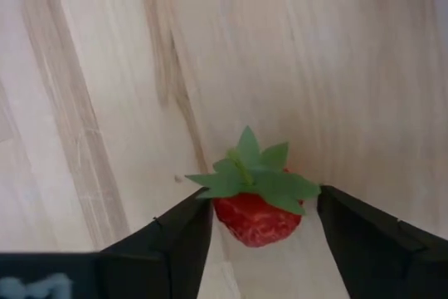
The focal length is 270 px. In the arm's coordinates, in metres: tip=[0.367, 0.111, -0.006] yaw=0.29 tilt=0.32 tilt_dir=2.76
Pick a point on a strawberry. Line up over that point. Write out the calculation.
Strawberry: pixel (258, 193)
Where the gripper would land: (266, 196)
Offset right in the image ≈ 0.000 m
Offset up in the image ≈ 0.005 m
Image right, in the arm's axes = (cos(yaw), sin(yaw)) = (cos(0.29), sin(0.29)) = (0.958, 0.286)
Image up, in the arm's axes = (-sin(yaw), cos(yaw)) = (-0.286, 0.958)
Move = offset right · image right + offset up · image up = 0.000 · (0.958, 0.286) + 0.005 · (-0.286, 0.958) = (-0.001, 0.005) m
New position = tip + move = (0.367, 0.111) + (-0.001, 0.005) = (0.366, 0.116) m
Length of the move = √((-0.001)² + 0.005²) = 0.005 m
Lined up before the move (within 0.02 m)? 0.005 < 0.02, so yes
